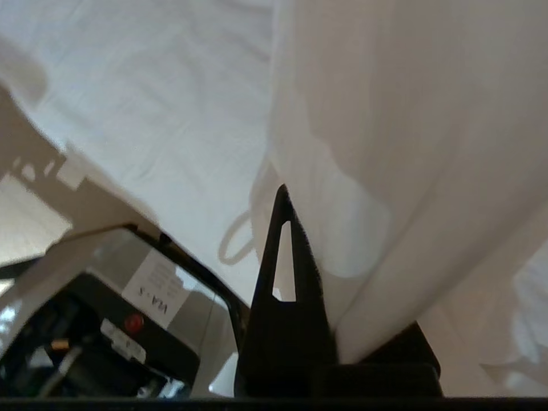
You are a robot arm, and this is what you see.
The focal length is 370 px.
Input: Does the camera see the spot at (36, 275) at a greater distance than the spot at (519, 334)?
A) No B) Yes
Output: B) Yes
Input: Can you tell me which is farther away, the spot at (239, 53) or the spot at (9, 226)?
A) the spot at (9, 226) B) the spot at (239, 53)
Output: A) the spot at (9, 226)
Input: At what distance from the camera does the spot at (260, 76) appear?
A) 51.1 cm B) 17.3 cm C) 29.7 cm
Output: C) 29.7 cm
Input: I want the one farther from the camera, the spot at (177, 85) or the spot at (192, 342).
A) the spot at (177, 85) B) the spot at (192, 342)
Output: B) the spot at (192, 342)
